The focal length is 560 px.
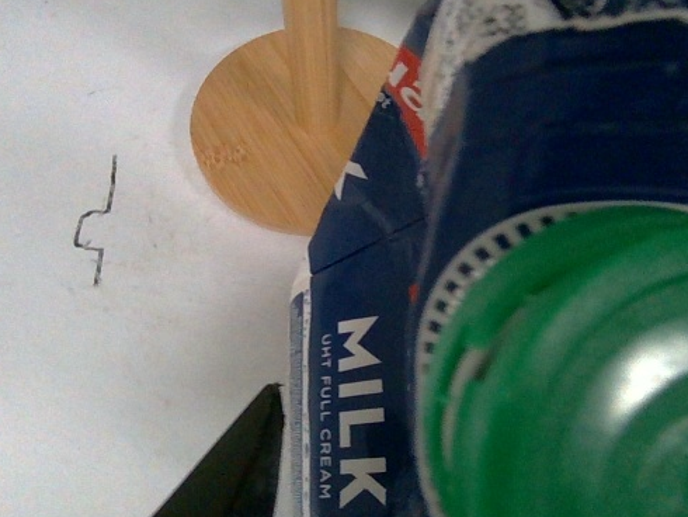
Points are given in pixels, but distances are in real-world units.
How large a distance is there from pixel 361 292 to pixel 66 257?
194 millimetres

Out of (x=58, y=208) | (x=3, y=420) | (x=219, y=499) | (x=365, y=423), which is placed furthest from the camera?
(x=58, y=208)

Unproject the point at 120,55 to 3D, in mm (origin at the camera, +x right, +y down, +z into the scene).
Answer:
(-126, -114, 315)

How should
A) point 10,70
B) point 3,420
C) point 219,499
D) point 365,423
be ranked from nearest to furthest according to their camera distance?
point 219,499, point 365,423, point 3,420, point 10,70

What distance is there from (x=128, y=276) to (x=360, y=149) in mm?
178

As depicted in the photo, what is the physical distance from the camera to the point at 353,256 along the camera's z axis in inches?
4.83

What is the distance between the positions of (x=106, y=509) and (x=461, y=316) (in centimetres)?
22.0

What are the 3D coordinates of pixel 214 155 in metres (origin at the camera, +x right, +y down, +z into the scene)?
(-0.062, -0.050, 0.270)

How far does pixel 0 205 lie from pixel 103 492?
0.150 meters

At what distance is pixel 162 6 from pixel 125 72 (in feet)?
0.170

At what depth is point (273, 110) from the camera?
281mm

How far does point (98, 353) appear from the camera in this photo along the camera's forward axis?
24.1cm

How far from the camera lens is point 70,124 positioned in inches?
11.59

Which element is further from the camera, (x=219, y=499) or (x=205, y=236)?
(x=205, y=236)

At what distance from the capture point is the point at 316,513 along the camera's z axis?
11.3 cm

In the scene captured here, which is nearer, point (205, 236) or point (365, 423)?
point (365, 423)

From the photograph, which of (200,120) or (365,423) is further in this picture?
(200,120)

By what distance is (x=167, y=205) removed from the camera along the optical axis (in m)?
0.273

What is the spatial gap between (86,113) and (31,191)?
0.172 feet

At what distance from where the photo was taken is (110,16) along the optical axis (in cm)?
32.7

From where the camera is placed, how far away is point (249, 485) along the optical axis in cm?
8.1

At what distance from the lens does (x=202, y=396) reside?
0.233 m

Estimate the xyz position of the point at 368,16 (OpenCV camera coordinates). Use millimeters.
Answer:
(14, -139, 324)
